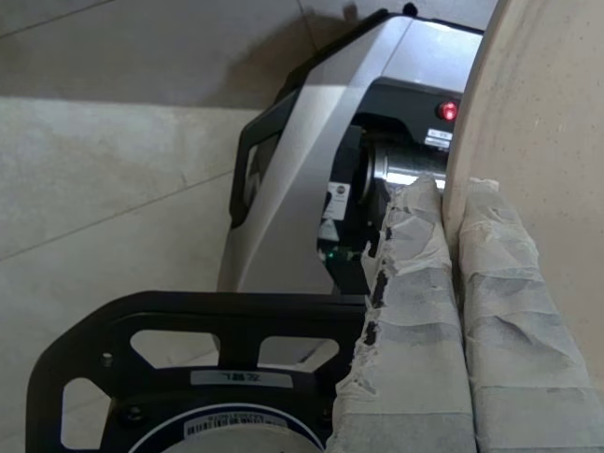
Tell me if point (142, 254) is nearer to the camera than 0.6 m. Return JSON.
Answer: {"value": false}
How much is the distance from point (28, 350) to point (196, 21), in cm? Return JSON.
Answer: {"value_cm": 69.2}
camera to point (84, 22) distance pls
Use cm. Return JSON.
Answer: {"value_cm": 103.9}
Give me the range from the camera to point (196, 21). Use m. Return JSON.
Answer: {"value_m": 1.055}
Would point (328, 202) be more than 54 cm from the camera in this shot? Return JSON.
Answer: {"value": true}
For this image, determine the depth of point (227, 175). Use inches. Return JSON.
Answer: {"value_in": 45.6}
